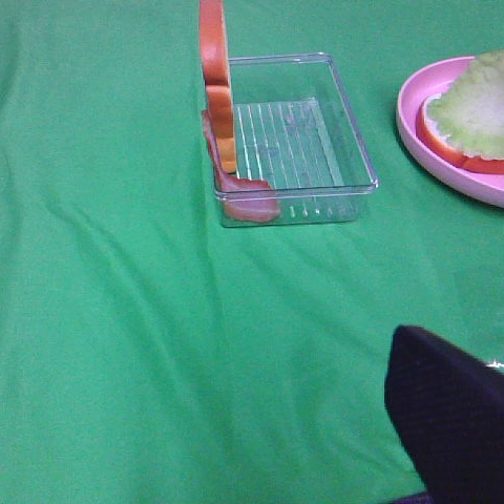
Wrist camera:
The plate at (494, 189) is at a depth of 434 millimetres.
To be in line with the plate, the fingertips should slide 265 millimetres to the right.
